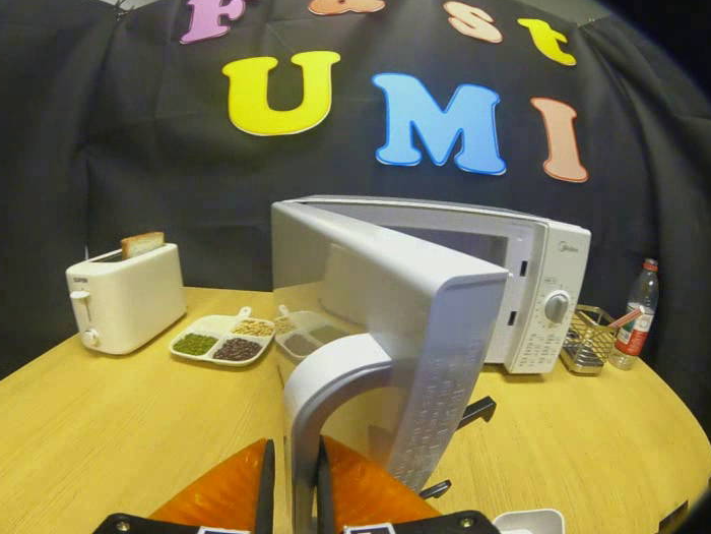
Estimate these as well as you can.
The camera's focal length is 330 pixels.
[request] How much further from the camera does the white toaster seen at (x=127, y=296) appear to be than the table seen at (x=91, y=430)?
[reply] 165 mm
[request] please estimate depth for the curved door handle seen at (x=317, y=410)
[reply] 101 mm
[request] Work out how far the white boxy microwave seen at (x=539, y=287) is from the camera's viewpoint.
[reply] 372 mm
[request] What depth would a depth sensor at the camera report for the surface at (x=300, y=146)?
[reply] 791 mm
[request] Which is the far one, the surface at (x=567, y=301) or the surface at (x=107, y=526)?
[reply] The surface at (x=567, y=301)
